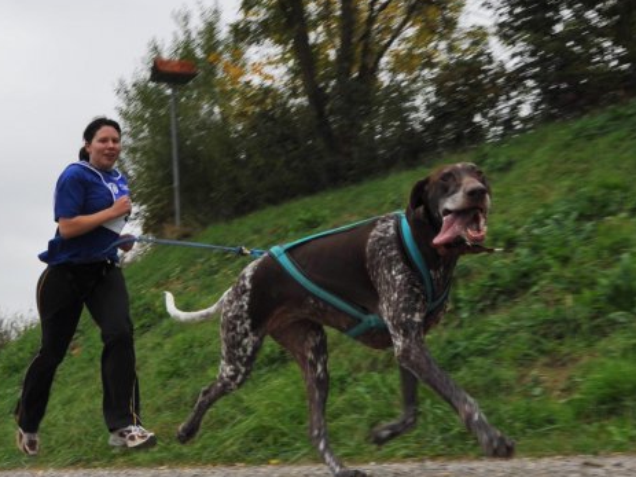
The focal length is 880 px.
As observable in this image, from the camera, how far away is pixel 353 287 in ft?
15.4

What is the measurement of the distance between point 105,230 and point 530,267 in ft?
12.5

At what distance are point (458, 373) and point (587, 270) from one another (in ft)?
4.72

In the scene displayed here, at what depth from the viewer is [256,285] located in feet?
16.2

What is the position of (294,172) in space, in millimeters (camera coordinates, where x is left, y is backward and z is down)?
(419, -15841, -1183)

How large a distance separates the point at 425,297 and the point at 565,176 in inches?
225

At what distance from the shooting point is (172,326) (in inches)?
449

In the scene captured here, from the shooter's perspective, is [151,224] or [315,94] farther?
[151,224]

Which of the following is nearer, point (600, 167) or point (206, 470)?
point (206, 470)

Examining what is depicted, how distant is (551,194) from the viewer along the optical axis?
366 inches

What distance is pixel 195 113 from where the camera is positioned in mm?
17934

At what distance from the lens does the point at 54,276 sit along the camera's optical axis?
585 cm

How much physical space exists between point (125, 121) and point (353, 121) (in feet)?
21.3

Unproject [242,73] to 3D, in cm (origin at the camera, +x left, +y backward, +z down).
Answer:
(149, -1742, -325)

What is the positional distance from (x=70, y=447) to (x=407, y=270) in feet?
17.3

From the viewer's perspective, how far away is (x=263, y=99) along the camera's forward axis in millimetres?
16616

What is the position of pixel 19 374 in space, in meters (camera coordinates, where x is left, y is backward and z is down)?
(4.44, -13.14, 2.02)

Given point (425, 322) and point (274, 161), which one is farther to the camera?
point (274, 161)

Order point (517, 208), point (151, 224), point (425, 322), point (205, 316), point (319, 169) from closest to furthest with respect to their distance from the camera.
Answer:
1. point (425, 322)
2. point (205, 316)
3. point (517, 208)
4. point (319, 169)
5. point (151, 224)

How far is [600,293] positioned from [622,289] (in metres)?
0.17

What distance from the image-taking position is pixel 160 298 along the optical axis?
12.9 metres

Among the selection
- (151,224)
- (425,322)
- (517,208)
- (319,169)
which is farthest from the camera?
(151,224)

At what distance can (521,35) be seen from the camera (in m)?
12.2
